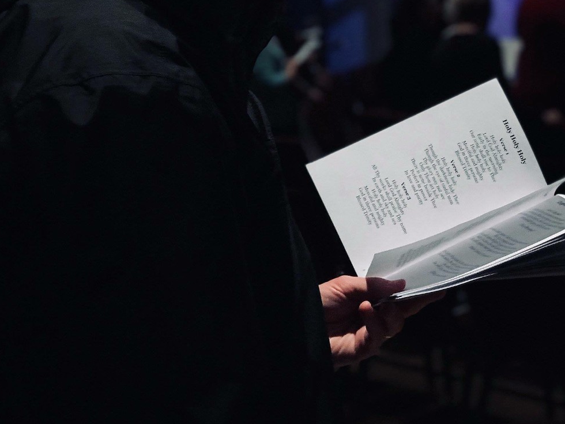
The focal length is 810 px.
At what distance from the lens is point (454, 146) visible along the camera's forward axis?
1.09 metres

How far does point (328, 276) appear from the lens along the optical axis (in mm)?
2740

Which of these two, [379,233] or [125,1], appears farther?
[379,233]

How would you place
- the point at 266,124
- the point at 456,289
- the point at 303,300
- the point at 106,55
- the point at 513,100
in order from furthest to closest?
the point at 513,100, the point at 456,289, the point at 266,124, the point at 303,300, the point at 106,55

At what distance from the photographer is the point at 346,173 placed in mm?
1114

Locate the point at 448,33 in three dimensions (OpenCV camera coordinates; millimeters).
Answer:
(864, -925, 4183)

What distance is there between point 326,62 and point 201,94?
7.63m

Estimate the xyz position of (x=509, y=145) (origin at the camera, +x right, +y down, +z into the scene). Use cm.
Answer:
(31, -9, 109)

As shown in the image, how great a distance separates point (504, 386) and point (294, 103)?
7.03ft

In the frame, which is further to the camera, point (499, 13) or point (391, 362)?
point (499, 13)

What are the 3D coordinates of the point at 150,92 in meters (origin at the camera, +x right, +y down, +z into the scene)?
(-0.10, -0.09, 0.64)

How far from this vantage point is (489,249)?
0.96m

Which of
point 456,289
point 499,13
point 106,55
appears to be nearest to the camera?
point 106,55

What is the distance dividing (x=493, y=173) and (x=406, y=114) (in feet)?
10.6

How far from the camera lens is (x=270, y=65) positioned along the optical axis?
15.3 feet

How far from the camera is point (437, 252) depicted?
1028 millimetres

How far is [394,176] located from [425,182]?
0.14ft

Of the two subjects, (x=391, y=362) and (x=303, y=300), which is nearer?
(x=303, y=300)

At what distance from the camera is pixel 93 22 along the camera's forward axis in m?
0.66

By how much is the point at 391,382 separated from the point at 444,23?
230 centimetres

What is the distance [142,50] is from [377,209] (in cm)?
51

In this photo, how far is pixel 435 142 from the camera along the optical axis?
1.10m

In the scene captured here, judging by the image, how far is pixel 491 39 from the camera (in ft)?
13.1
